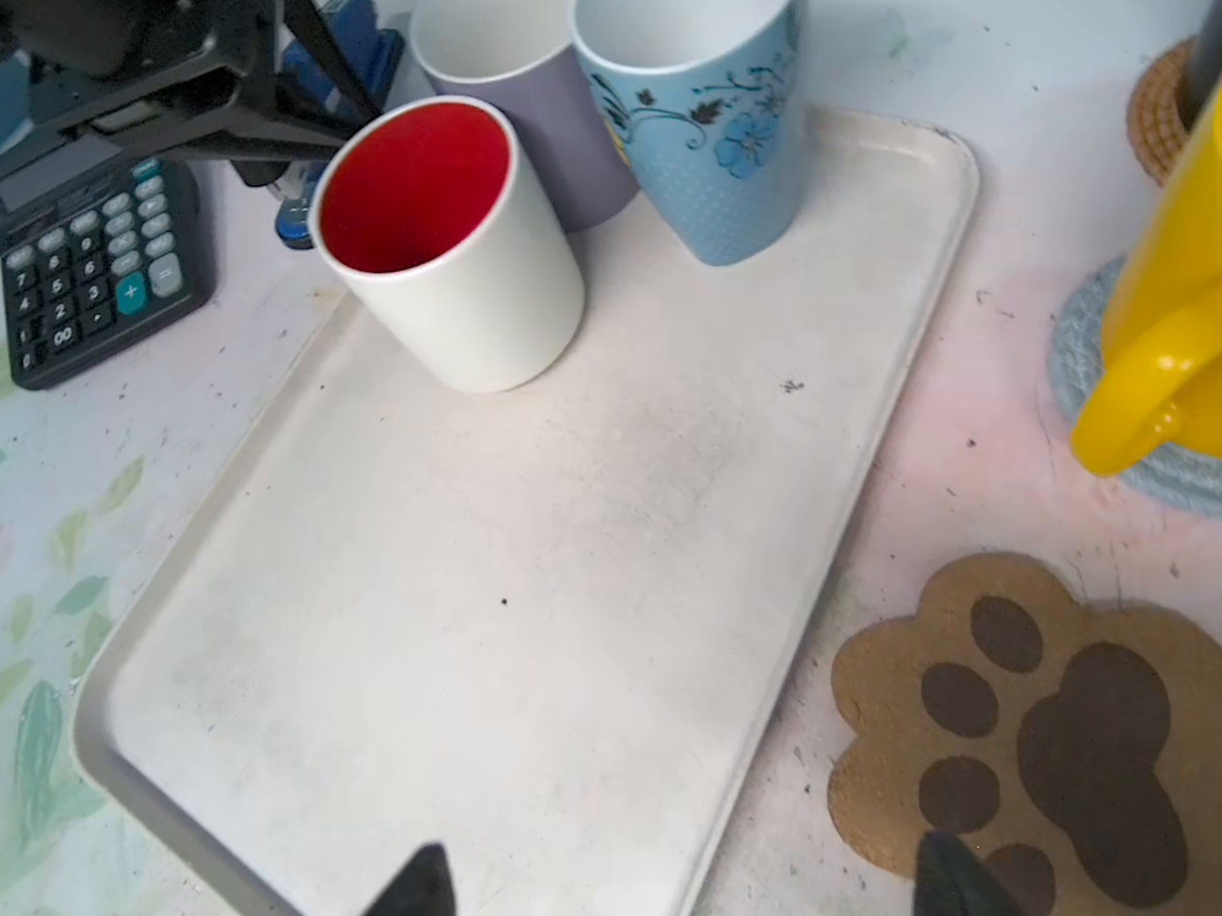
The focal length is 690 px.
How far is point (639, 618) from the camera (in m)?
0.260
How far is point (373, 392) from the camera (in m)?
0.332
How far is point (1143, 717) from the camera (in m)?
0.210
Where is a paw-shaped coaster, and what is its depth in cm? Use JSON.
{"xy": [1052, 729], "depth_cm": 21.4}
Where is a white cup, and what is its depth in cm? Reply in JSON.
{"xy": [445, 205], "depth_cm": 29.6}
